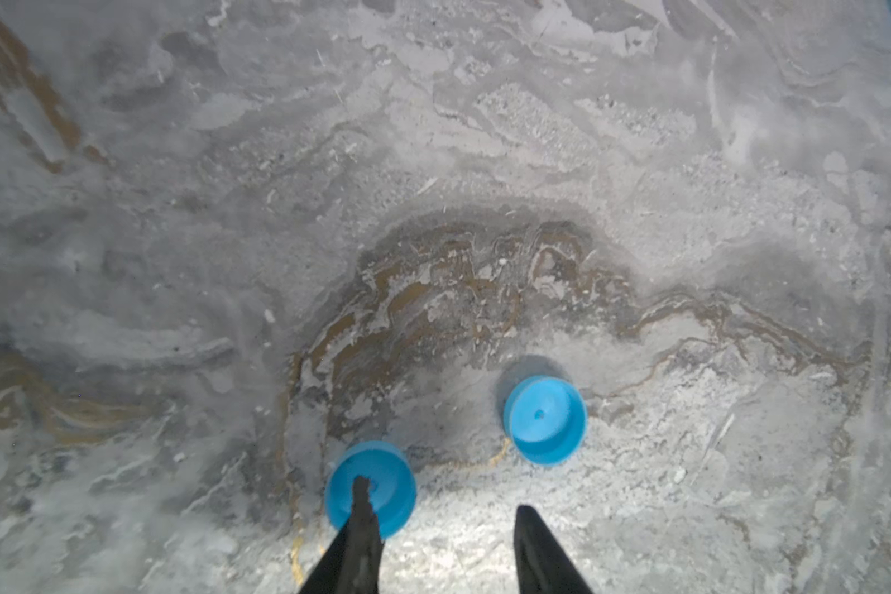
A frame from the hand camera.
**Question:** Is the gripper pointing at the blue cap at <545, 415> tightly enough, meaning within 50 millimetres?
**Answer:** yes

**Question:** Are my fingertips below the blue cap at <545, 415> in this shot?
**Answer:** yes

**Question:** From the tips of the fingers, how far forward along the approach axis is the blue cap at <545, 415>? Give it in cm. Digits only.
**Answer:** 3.4

